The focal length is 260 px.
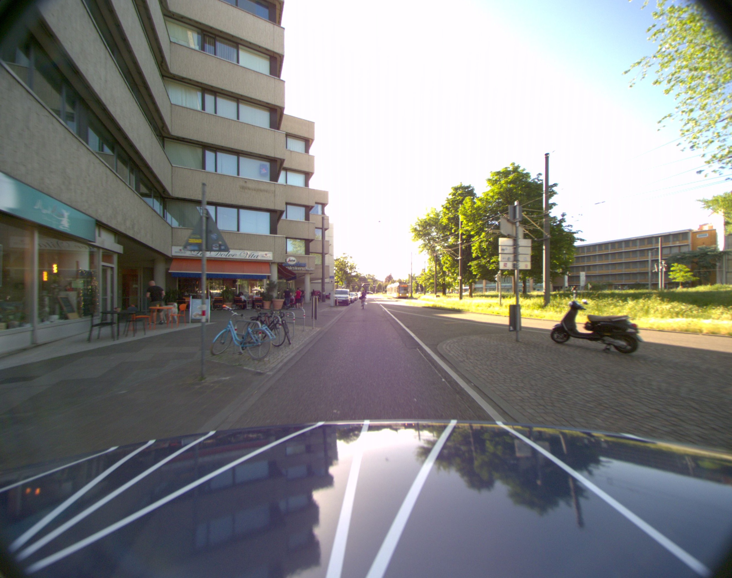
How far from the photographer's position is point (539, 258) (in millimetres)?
21920

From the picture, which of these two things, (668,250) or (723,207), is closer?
(723,207)

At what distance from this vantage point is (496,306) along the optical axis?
22.3 meters

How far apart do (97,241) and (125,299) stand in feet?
26.6

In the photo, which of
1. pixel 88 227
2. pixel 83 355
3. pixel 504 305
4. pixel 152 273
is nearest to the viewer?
pixel 83 355

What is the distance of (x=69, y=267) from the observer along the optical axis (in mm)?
7865

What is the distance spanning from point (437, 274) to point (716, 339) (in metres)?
34.7

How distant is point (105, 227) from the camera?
846 cm

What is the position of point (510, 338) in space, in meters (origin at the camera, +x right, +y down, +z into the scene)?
(3.91, 1.27, 7.04)

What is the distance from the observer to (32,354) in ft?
19.4

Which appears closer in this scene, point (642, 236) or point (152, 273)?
point (152, 273)

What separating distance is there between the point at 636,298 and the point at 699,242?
2968 inches

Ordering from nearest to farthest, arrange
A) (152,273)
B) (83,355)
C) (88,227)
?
(83,355), (88,227), (152,273)

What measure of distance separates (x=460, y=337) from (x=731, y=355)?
6.50 metres

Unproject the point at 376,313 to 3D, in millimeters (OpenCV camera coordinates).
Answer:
(684, 1678, 20354)

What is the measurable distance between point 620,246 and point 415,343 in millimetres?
98783

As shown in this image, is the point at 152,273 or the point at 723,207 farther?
the point at 723,207

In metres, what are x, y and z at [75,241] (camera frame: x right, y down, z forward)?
(-7.88, -1.37, 6.94)

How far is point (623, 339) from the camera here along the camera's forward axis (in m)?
5.47

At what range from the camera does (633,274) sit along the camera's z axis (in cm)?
7200

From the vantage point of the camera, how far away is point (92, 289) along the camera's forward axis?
27.8 ft

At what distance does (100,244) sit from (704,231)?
10424cm

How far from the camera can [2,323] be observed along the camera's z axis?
18.1ft
